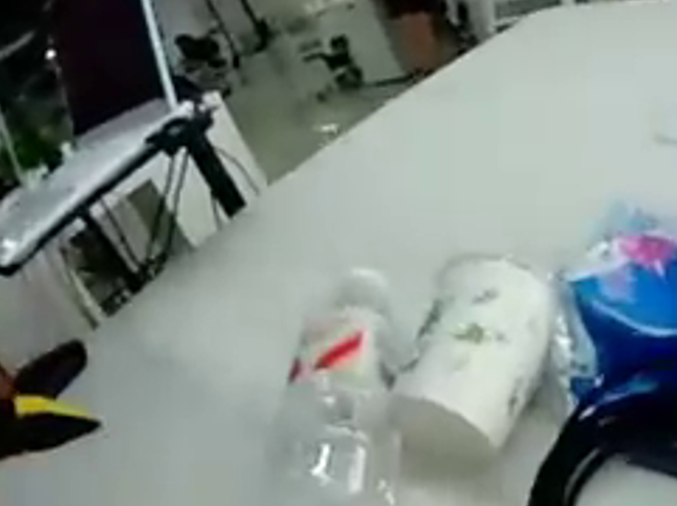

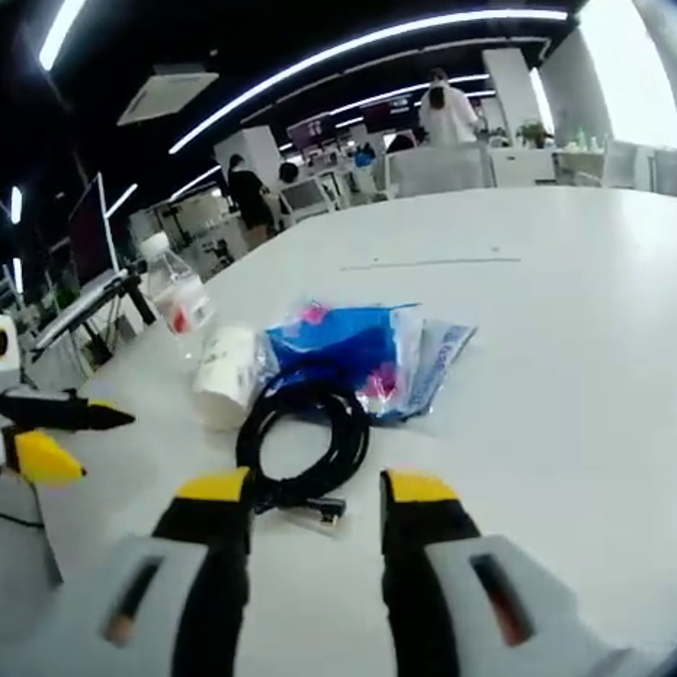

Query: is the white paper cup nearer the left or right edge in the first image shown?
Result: right
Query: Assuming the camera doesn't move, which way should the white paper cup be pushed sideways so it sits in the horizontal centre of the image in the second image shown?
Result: right
